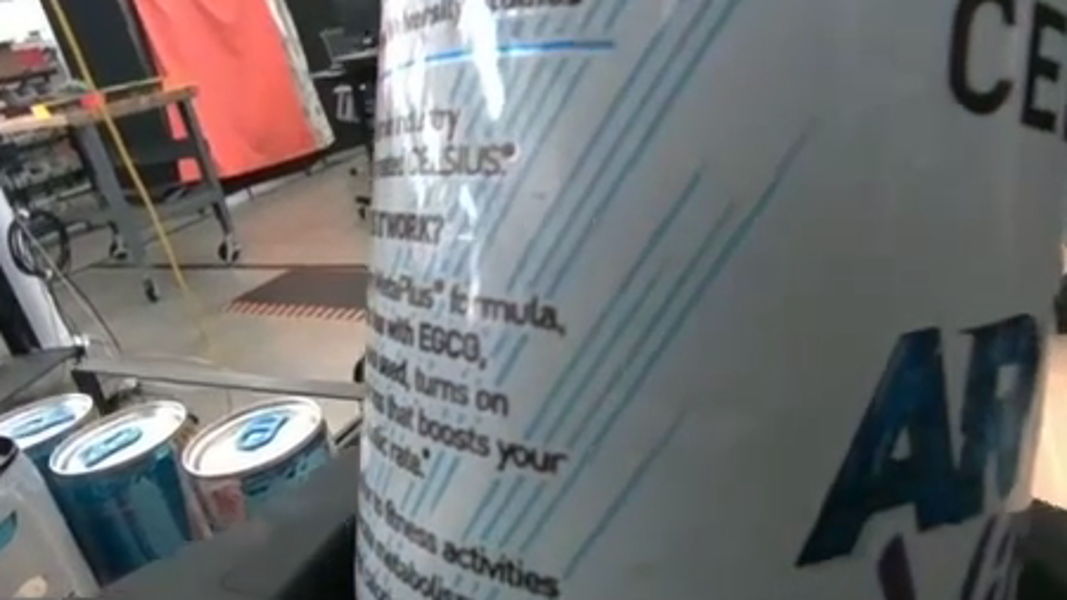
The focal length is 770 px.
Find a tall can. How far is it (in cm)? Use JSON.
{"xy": [726, 117], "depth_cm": 5.0}
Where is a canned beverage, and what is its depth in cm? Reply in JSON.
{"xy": [131, 506], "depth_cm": 29.4}
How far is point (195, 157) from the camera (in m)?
4.61
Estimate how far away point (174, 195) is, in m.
4.67
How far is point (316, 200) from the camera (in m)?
5.13
